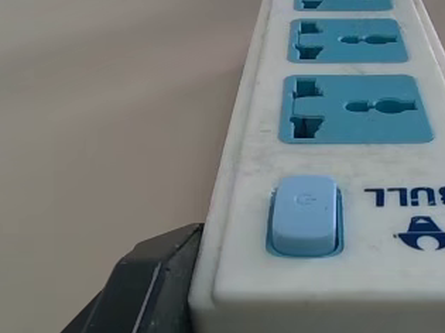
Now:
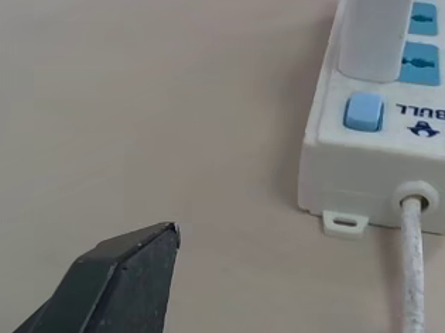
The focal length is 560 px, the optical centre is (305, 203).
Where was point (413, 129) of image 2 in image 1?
[405, 236]
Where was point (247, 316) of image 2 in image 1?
out of view
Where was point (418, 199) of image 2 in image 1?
out of view
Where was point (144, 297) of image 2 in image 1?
on the gripper
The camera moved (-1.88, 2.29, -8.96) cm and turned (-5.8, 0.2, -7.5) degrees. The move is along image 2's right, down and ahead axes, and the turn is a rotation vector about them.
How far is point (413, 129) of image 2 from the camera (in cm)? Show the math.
In image 1: (405, 236)
Lens distortion: small
Corrected for the turn = (405, 236) rotated by (5.8, -0.2, 7.5) degrees = (401, 192)
Shift in y = 192 - 129 = 63 px
Pixels from centre = 192 - 203 = -11 px
Depth = (focal length * move down - pixels from centre * move ahead) / shift = (560 * 2.29 - (-11) * (-8.96)) / 63 = (1282.4 - 98.56) / 63 = 1183.84 / 63 = 18.8 cm
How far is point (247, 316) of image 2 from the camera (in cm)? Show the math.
In image 1: out of view, so can't triangulate
Depth by eye ~ 16.8 cm
